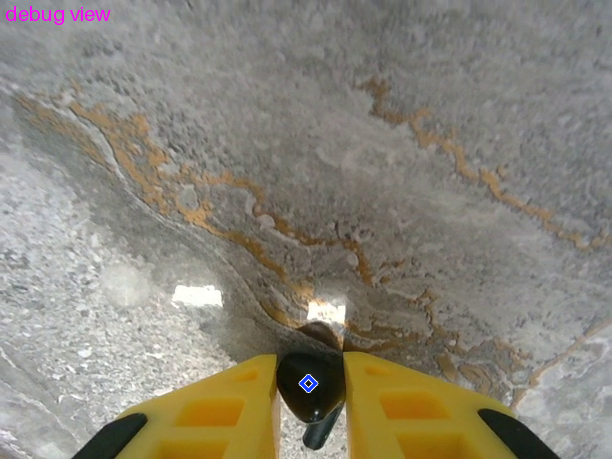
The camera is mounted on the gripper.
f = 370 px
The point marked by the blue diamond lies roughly 0.8 cm from the fingertips.
